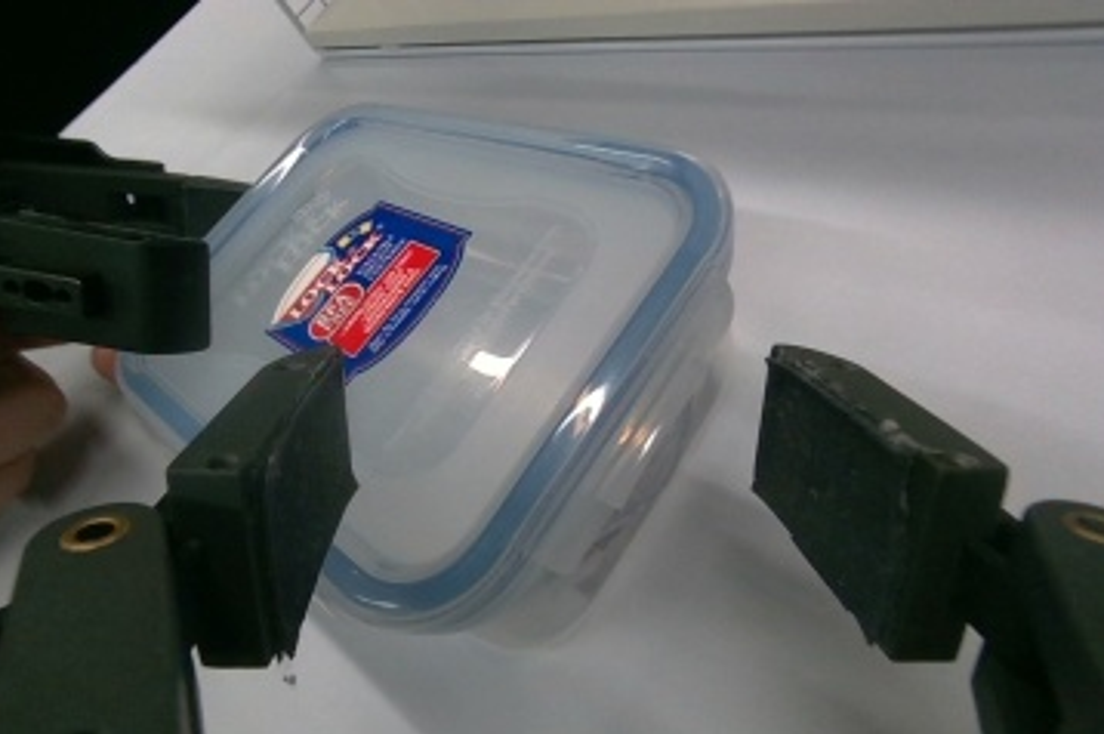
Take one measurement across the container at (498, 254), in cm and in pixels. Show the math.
True span ~ 11.8 cm
Edge pixels: (246, 194), (658, 488)
Span in pixels = sqrt((658 - 246)**2 + (488 - 194)**2) = 506 px
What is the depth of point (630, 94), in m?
0.211
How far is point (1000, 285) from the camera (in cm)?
12.9
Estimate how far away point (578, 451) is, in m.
0.094
